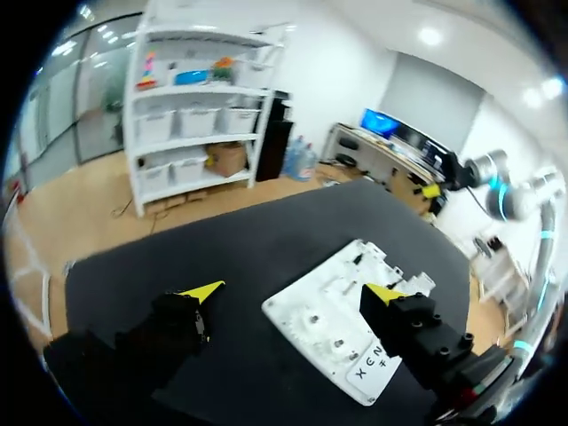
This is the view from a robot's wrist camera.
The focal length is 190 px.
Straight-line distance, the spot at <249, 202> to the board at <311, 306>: 144 cm.
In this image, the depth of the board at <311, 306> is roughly 28 cm.
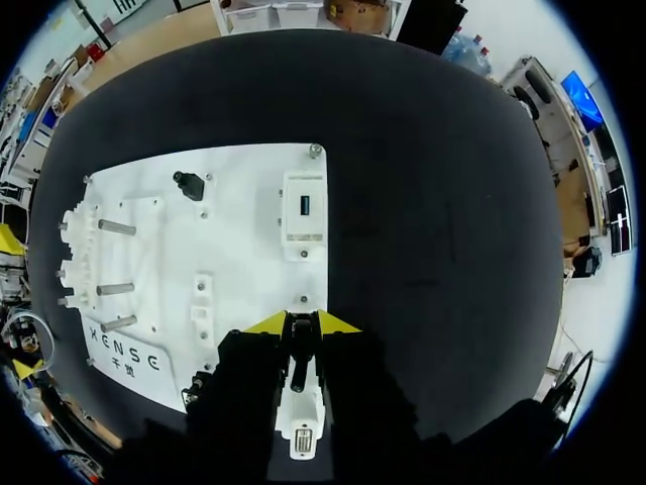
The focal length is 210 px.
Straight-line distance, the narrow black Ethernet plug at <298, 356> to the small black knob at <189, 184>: 12 cm.
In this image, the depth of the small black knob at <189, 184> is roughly 12 cm.
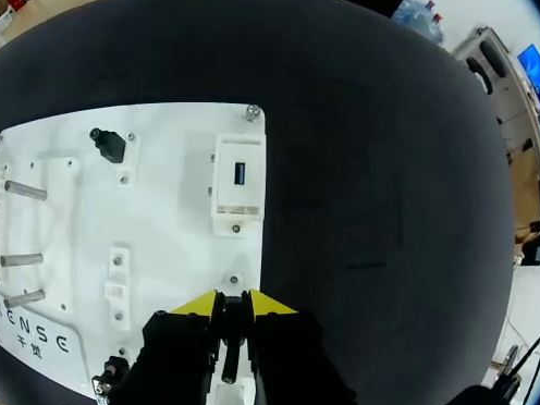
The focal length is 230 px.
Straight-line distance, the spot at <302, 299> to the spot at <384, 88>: 20 cm.
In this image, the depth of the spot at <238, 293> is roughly 13 cm.
